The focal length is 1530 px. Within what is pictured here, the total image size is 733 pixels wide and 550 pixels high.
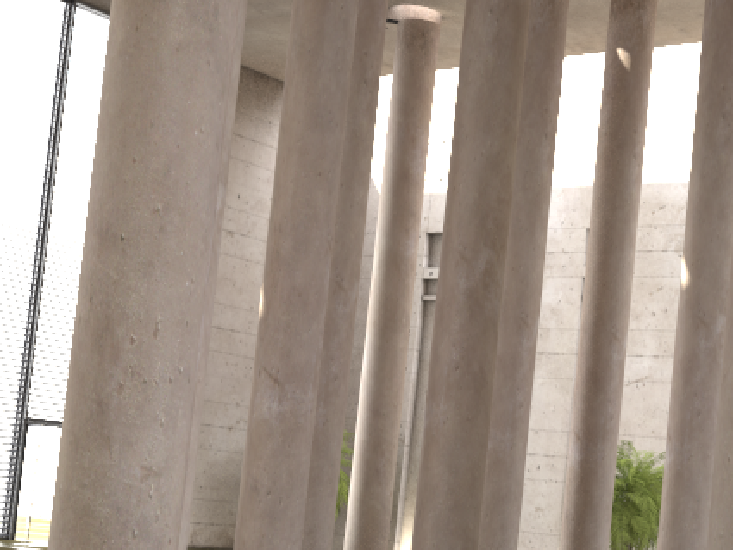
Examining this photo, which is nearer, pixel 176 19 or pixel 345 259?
pixel 176 19

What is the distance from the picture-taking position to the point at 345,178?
880 inches

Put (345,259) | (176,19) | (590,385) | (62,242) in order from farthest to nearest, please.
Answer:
(62,242), (590,385), (345,259), (176,19)

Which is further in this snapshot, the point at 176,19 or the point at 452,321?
the point at 452,321

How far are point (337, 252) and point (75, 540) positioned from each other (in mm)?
13070

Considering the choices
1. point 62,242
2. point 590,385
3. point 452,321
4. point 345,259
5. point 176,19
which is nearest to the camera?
point 176,19

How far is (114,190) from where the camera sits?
9.64m

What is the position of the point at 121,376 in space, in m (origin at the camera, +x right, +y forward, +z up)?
(-1.48, 9.43, -0.63)

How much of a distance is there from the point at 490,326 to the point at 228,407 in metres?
16.1

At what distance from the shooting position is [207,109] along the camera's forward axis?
9.82 meters

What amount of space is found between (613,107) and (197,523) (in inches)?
527

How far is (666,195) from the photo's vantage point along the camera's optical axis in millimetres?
30282

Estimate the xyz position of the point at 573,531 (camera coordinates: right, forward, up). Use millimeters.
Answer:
(3343, 24361, -4153)

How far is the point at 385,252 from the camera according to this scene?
28.0 metres

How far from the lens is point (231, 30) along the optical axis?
10.0 meters

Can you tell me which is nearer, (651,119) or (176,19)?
(176,19)

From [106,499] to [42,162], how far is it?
21.5m

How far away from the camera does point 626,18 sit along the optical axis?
25.5 metres

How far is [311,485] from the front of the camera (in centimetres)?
2172

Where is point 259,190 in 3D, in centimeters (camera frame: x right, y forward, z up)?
(-234, 3437, 185)

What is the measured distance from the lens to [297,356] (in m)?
18.2

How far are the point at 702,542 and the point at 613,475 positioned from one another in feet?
11.3

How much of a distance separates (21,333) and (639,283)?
39.5 ft
